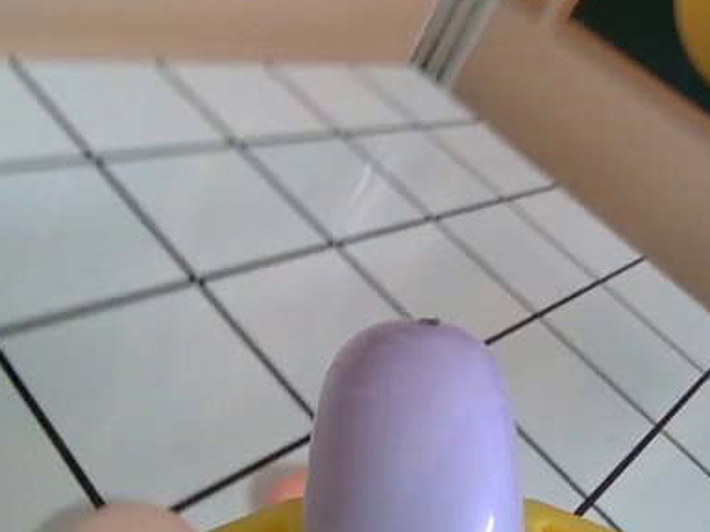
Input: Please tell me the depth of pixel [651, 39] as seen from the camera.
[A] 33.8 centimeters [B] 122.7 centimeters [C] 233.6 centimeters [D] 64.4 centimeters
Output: [D]
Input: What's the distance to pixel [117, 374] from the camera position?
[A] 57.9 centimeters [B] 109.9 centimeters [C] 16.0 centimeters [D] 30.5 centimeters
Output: [D]
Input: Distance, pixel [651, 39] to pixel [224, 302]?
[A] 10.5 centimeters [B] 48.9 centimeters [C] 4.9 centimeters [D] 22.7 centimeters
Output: [B]
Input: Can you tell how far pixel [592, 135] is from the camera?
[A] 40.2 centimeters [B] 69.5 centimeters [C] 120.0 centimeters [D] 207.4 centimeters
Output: [B]
